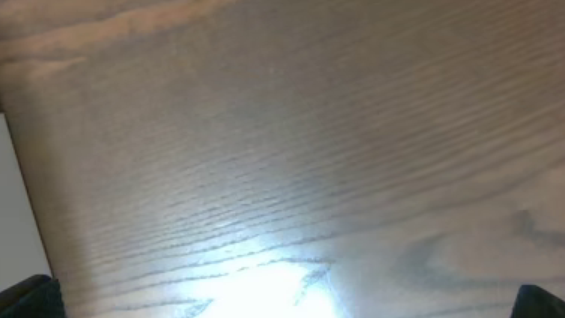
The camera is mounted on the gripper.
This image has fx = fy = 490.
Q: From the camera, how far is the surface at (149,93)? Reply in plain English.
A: The distance between the lens and the surface at (149,93) is 31.7 cm.
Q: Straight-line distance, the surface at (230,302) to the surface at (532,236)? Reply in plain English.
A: Straight-line distance, the surface at (230,302) to the surface at (532,236): 20.7 cm.
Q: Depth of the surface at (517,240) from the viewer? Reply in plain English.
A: The distance from the camera to the surface at (517,240) comes out to 32.2 cm.
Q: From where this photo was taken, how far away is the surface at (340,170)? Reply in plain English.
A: The surface at (340,170) sits 31.9 cm from the camera.
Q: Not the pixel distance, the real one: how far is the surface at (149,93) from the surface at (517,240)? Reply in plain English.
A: Measured point to point, the surface at (149,93) and the surface at (517,240) are 26.1 cm apart.
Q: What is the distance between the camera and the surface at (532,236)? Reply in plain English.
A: The surface at (532,236) has a depth from the camera of 32.0 cm.
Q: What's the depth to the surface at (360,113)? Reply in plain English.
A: The distance between the lens and the surface at (360,113) is 31.2 cm.
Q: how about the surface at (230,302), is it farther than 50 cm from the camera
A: no
